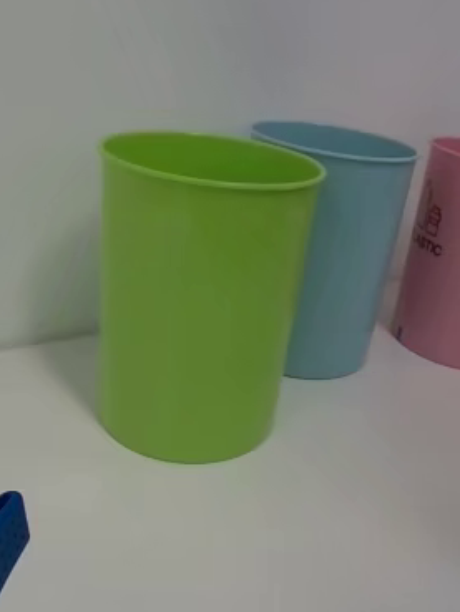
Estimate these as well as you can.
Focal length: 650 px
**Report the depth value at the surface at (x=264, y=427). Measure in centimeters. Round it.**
50 centimeters

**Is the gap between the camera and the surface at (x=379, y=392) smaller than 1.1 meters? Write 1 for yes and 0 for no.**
1

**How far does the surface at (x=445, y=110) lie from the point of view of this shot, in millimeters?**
770 millimeters

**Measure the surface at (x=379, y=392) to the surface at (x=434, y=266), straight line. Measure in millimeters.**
143 millimeters

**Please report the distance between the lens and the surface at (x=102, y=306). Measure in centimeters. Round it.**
46 centimeters

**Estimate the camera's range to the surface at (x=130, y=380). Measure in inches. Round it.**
18 inches

